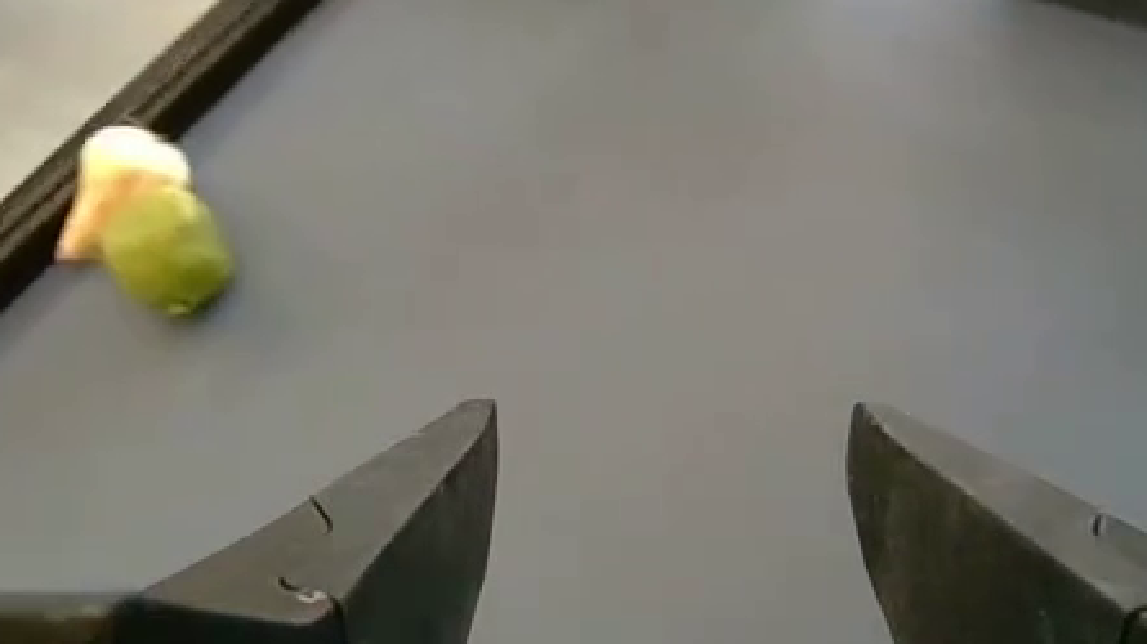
answer left or right: which way must the yellow-green fruit seen at [163, 248] move to be horizontally centred in the image? Right
Is the yellow-green fruit seen at [163, 248] wider than what fits between fingers that open to 90 mm? (yes/no) No
